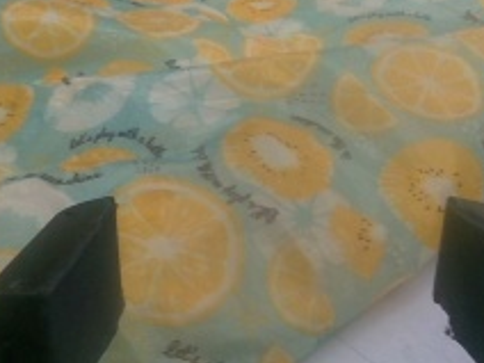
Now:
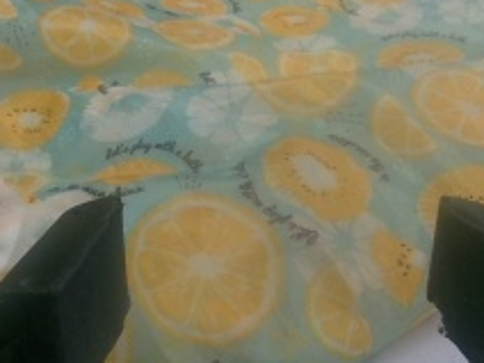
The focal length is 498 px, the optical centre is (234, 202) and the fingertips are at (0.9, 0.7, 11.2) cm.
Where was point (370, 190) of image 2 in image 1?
[332, 167]
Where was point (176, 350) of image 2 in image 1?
[136, 331]
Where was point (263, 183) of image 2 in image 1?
[223, 165]
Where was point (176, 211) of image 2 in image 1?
[135, 194]
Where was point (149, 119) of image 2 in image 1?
[112, 108]
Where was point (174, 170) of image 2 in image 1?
[136, 156]
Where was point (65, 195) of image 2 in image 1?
[22, 183]
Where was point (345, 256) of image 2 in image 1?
[305, 233]
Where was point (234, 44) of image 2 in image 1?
[199, 31]
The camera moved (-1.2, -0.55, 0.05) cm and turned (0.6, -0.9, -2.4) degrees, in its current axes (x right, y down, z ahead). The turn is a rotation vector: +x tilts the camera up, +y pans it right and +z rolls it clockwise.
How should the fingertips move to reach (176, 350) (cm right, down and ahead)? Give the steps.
Match in image 1: (136, 331)
Lens distortion: small
With the camera's turn undone = (136, 331) rotated by (-0.6, 0.9, 2.4) degrees = (138, 332)
Disparity in x = 138 − 176 = -38 px
Pixels from centre = 138 − 234 = -96 px
Depth = (focal length × move right − pixels from centre × move ahead) / disparity = (498 × (-1.2) − (-96) × 0.05) / (-38) = (-597.6 − (-4.8)) / (-38) = -592.8 / (-38) = 15.6 cm
Right of the camera = (x − centre x) × depth / focal length = (176 − 234) × 15.6 / 498 = -1.8 cm
Down from the camera = (y − centre y) × depth / focal length = (350 − 202) × 15.6 / 498 = 4.6 cm
From the fingertips = (right, down, depth) − fingertips = (-1.8, 4.6, 15.6) − (0.9, 0.7, 11.2) = (-2.7, 3.9, 4.4) cm
Is that point where the fingertips would close? no
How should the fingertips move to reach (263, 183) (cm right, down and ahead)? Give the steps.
Match in image 1: (223, 165)
Lens distortion: small
With the camera's turn undone = (223, 165) rotated by (-0.6, 0.9, 2.4) degrees = (232, 170)
Disparity in x = 232 − 263 = -31 px
Pixels from centre = 232 − 234 = -2 px
Depth = (focal length × move right − pixels from centre × move ahead) / disparity = (498 × (-1.2) − (-2) × 0.05) / (-31) = (-597.6 − (-0.1)) / (-31) = -597.5 / (-31) = 19.3 cm
Right of the camera = (x − centre x) × depth / focal length = (263 − 234) × 19.3 / 498 = 1.1 cm
Down from the camera = (y − centre y) × depth / focal length = (183 − 202) × 19.3 / 498 = -0.7 cm
From the fingertips = (right, down, depth) − fingertips = (1.1, -0.7, 19.3) − (0.9, 0.7, 11.2) = (0.2, -1.4, 8.1) cm
Is that point where the fingertips would close? no
